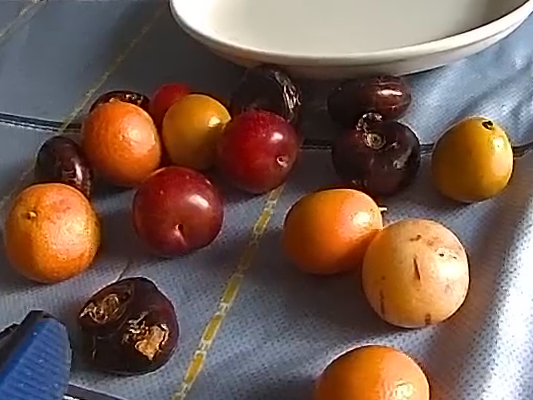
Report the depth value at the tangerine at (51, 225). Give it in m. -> 0.253 m
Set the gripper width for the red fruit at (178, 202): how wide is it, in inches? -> 1.6 in
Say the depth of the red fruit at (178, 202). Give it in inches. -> 10.3 in
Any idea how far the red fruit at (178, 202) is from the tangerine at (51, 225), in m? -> 0.059 m
